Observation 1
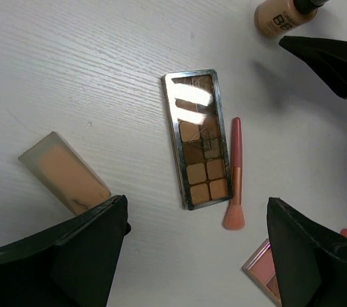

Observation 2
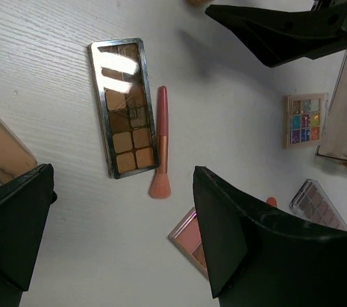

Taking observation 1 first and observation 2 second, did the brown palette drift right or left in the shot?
left

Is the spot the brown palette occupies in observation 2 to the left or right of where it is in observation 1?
left

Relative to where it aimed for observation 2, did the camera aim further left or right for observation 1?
left

